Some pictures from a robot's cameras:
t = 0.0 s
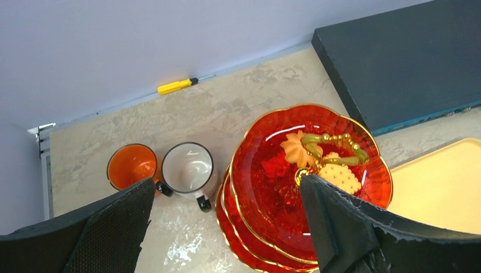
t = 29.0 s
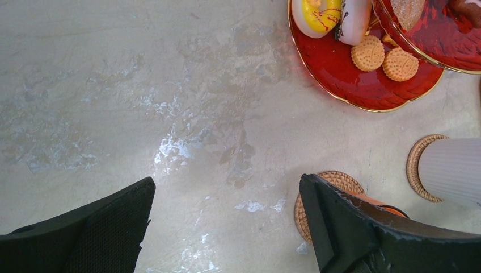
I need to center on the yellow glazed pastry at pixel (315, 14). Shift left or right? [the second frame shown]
right
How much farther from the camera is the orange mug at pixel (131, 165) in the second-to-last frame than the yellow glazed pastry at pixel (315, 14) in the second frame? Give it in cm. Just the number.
17.3
